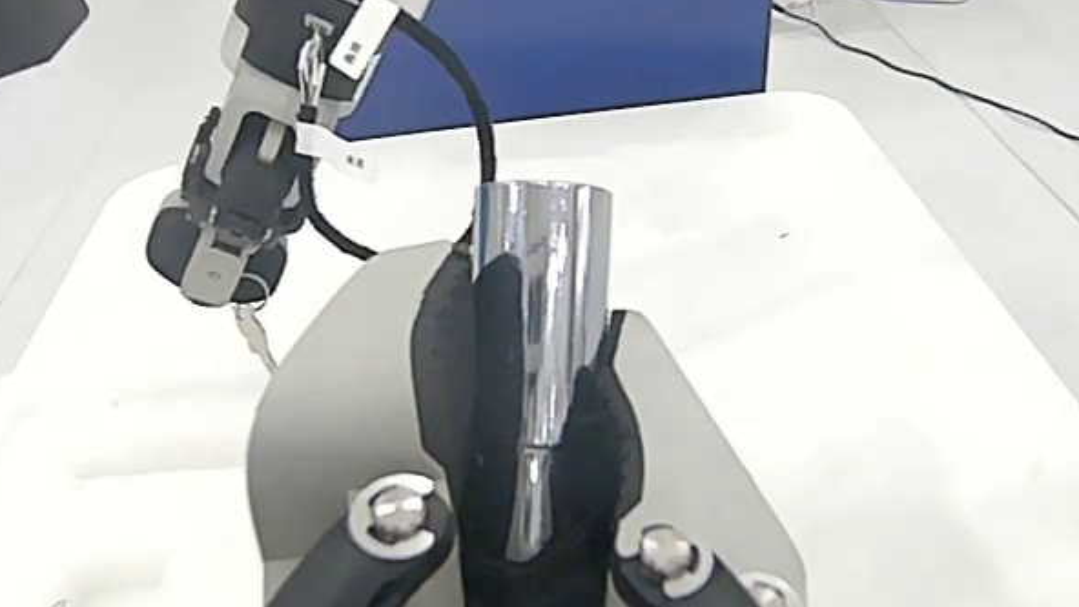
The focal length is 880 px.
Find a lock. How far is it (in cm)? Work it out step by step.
Position in the image: (544, 347)
Opposite edges: (530, 555), (544, 182)
Apparent span = sqrt((544 - 530)^2 + (555 - 182)^2) = 373 px
Physical span: about 5.2 cm
Depth = focal length * physical span / apparent span = 880 * 5.2 / 373 = 12.3 cm
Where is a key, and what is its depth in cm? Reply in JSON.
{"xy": [252, 325], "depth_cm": 41.2}
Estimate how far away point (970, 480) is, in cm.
40.5
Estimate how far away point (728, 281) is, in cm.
54.1
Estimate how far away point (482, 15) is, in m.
0.73
